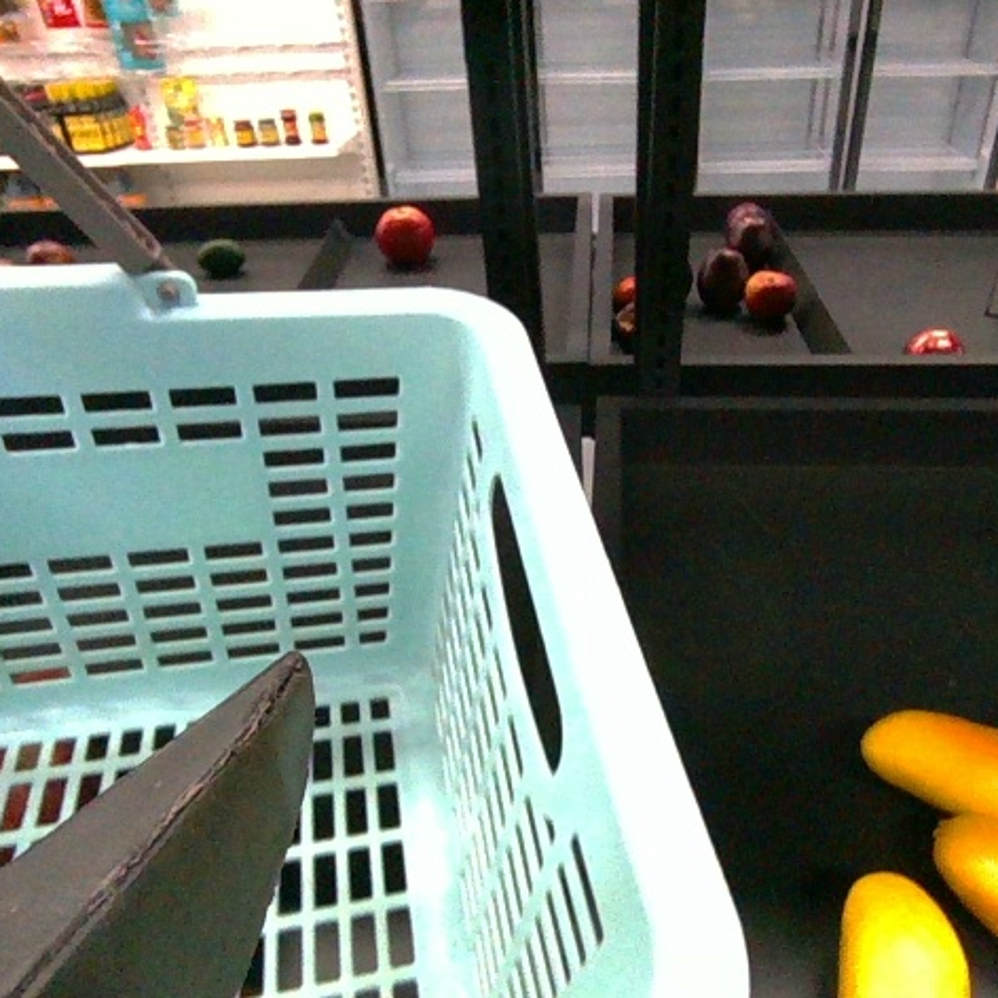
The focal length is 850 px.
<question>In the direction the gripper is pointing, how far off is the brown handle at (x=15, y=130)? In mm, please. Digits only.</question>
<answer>201</answer>
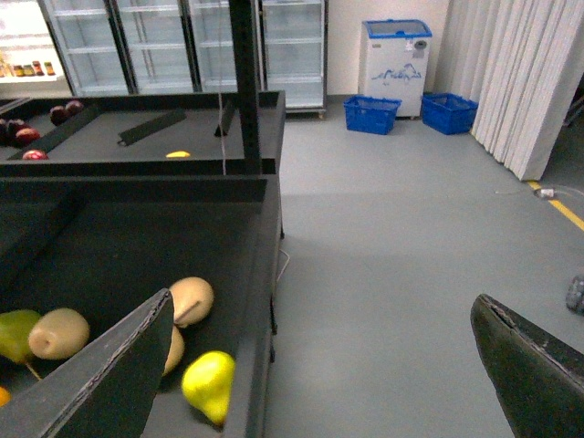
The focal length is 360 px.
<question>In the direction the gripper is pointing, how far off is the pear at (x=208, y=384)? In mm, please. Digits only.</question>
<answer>214</answer>
